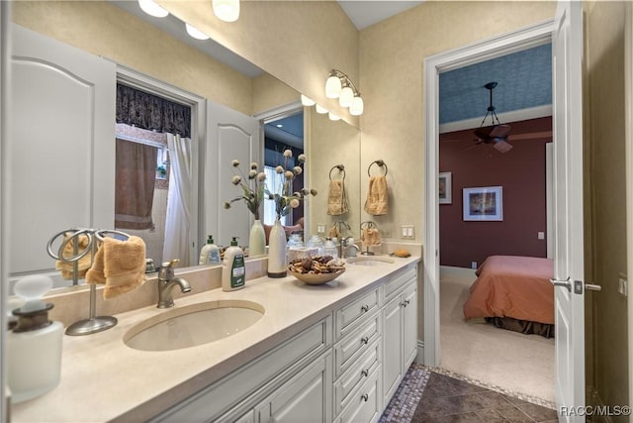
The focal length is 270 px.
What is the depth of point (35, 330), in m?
0.521
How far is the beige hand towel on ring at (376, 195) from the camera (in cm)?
249.6
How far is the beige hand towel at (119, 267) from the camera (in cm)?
80.5
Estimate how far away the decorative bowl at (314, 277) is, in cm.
133.2
